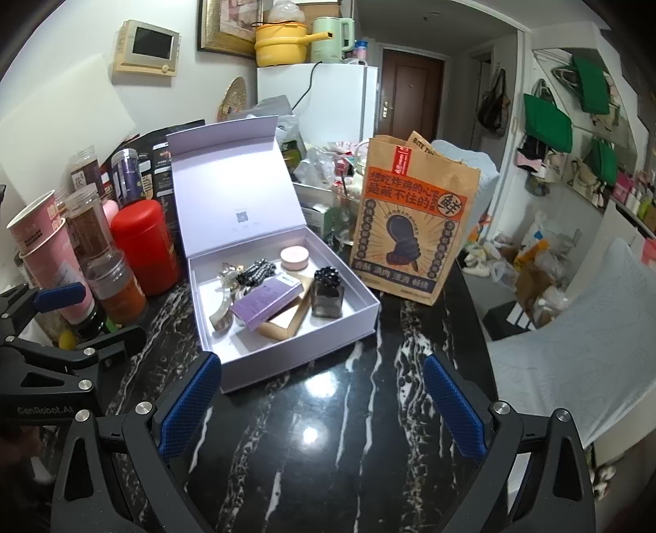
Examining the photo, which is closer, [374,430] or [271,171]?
[374,430]

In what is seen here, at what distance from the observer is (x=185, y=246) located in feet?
1.233

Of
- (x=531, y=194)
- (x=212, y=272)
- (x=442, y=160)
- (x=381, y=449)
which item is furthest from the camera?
(x=531, y=194)

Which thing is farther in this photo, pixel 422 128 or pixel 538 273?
pixel 422 128

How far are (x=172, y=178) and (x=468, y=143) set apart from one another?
320.0cm

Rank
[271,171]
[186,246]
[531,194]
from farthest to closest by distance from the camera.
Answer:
1. [531,194]
2. [271,171]
3. [186,246]

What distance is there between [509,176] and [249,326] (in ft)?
6.615

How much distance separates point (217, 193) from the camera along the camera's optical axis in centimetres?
40.9

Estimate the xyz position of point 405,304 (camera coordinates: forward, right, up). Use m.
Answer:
(0.392, 0.133, -0.040)

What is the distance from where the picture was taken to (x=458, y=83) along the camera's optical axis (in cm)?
217.2

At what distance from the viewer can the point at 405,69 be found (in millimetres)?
2527

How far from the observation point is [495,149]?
5.095 feet

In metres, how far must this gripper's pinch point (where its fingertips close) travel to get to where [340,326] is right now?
0.172

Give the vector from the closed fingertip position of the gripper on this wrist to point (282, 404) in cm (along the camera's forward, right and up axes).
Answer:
(13.7, -4.8, -10.8)

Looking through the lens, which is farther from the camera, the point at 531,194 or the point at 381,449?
the point at 531,194

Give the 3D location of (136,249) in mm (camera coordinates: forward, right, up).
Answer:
(318, -296, 48)

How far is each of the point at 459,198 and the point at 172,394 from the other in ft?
1.108

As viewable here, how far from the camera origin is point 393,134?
3.264 meters

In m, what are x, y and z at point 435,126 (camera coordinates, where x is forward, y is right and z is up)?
(3.006, 1.687, 2.301)

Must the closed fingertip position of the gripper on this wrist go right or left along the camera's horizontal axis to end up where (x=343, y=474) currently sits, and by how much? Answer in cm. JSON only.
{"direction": "right", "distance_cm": 2.0}

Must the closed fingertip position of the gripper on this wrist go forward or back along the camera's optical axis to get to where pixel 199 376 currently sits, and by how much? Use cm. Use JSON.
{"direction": "back", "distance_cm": 4.2}

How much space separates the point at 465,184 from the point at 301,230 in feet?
0.962

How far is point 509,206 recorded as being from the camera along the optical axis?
154.5 centimetres

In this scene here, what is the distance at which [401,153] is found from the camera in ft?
0.904

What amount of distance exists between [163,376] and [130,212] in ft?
0.866

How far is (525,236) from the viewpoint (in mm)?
1528

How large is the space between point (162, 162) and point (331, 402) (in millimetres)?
519
